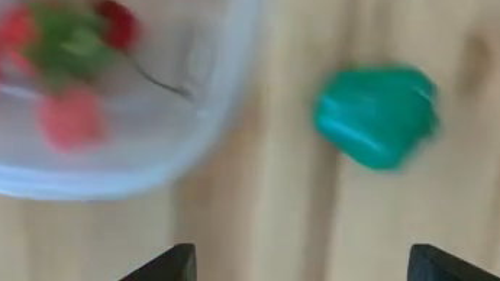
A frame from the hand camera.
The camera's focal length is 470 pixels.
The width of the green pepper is 5cm.
